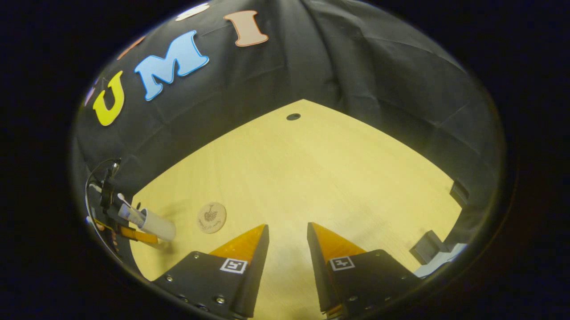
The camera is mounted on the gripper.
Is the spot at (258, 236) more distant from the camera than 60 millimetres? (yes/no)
Yes.

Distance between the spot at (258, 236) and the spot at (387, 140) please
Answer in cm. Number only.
39.6

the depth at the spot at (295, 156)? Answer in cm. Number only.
37.7

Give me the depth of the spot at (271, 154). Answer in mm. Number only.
408

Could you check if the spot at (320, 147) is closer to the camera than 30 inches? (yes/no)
Yes.

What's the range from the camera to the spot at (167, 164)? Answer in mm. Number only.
574

